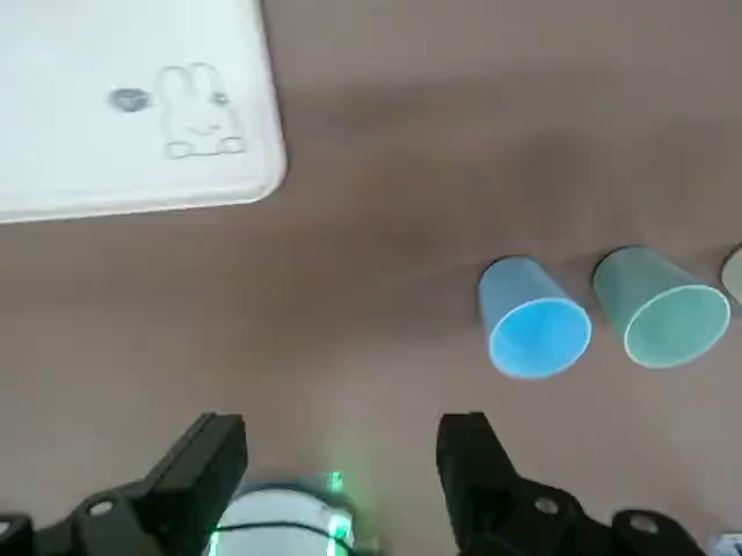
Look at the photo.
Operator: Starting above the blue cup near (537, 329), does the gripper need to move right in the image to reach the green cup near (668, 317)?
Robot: yes
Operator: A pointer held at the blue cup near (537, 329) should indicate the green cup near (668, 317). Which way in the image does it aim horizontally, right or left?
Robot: right
